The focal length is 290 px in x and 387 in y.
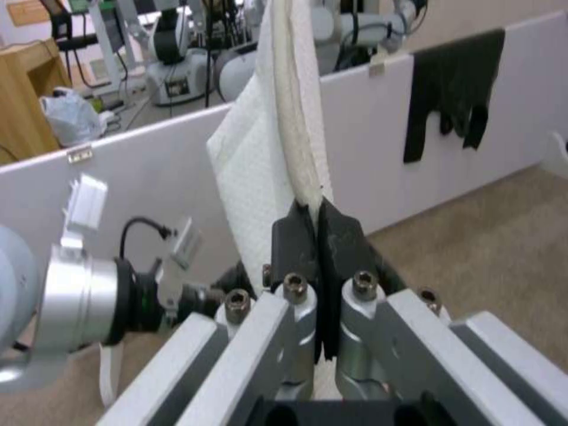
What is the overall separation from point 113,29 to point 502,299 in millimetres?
3546

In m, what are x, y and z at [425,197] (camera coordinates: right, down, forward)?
(0.449, -0.040, 0.920)

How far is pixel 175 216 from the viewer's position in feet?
2.167

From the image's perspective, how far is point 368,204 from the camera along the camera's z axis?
844mm

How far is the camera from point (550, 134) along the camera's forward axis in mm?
1040

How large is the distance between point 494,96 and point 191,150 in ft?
2.959

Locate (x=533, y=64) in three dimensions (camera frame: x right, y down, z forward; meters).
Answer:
(0.770, -0.348, 0.891)

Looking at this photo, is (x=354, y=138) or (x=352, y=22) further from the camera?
(x=352, y=22)

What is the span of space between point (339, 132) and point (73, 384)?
827 millimetres

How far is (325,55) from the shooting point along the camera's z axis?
103.4 cm

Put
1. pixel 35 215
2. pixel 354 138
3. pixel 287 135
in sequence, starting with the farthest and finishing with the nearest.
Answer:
1. pixel 354 138
2. pixel 35 215
3. pixel 287 135

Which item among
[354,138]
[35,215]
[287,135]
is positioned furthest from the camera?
[354,138]

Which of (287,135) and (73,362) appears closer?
(287,135)

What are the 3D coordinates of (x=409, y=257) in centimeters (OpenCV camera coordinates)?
(35.7, 9.5, 83.0)

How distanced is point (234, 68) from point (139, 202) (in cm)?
61.1

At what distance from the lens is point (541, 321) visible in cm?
66.1

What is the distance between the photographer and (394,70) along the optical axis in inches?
28.66

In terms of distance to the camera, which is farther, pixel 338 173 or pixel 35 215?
pixel 338 173

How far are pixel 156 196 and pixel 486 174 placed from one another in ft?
3.447

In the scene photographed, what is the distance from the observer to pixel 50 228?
0.596 meters

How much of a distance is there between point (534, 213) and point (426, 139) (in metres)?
0.423

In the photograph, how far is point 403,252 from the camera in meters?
0.845

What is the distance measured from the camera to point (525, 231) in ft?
2.852
